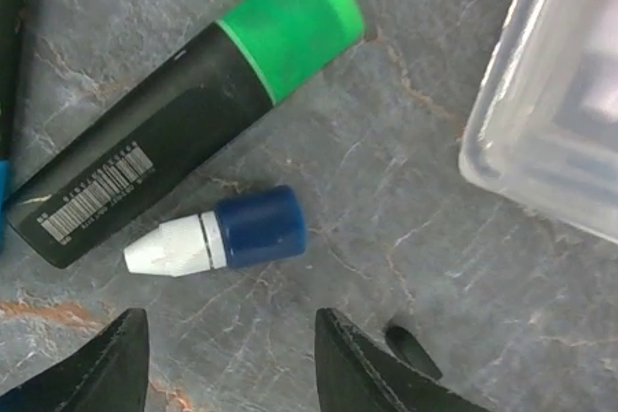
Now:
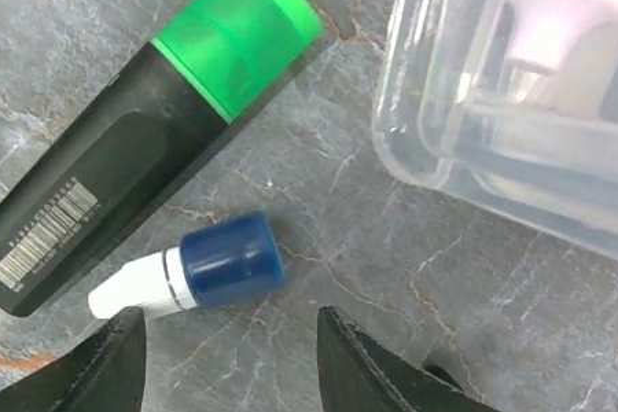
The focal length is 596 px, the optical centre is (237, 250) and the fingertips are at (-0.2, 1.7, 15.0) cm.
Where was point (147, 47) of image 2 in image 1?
[213, 28]
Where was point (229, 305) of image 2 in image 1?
[243, 267]
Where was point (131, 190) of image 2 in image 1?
[184, 158]
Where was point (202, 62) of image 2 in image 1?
[262, 49]
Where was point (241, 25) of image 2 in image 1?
[297, 20]
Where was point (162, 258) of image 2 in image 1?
[200, 222]
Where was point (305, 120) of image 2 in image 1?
[326, 107]
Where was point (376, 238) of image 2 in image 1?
[367, 215]
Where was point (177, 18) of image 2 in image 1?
[240, 4]
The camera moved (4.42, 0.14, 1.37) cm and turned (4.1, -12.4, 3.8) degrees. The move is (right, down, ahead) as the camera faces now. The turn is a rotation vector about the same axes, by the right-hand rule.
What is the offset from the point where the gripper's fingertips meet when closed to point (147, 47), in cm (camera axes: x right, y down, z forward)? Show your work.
Same point in image 1: (213, 28)
Lens distortion: small
With the camera's turn undone = (213, 28) rotated by (-4.1, 12.4, -3.8) degrees = (329, 71)
Shift in x = 329 - 147 = 182 px
Pixels from centre = 329 - 237 = 92 px
Depth = (focal length · move right - pixels from centre · move ahead) / shift = (596 · 4.42 - 92 · 1.37) / 182 = (2634.32 - 126.04) / 182 = 2508.28 / 182 = 13.8 cm
Right of the camera = (x - centre x) · depth / focal length = (147 - 237) · 13.8 / 596 = -2.1 cm
Down from the camera = (y - centre y) · depth / focal length = (47 - 250) · 13.8 / 596 = -4.7 cm
From the fingertips = (right, down, depth) - fingertips = (-2.1, -4.7, 13.8) - (-0.2, 1.7, 15.0) = (-1.9, -6.4, -1.2) cm
Between the fingers? no
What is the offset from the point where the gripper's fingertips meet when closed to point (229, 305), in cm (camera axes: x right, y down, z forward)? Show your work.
Same point in image 1: (243, 267)
Lens distortion: small
With the camera's turn undone = (243, 267) rotated by (-4.1, 12.4, -3.8) degrees = (377, 306)
Shift in x = 377 - 229 = 148 px
Pixels from centre = 377 - 237 = 140 px
Depth = (focal length · move right - pixels from centre · move ahead) / shift = (596 · 4.42 - 140 · 1.37) / 148 = (2634.32 - 191.8) / 148 = 2442.52 / 148 = 16.5 cm
Right of the camera = (x - centre x) · depth / focal length = (229 - 237) · 16.5 / 596 = -0.2 cm
Down from the camera = (y - centre y) · depth / focal length = (305 - 250) · 16.5 / 596 = 1.5 cm
From the fingertips = (right, down, depth) - fingertips = (-0.2, 1.5, 16.5) - (-0.2, 1.7, 15.0) = (0.0, -0.2, 1.5) cm
Between the fingers? maybe
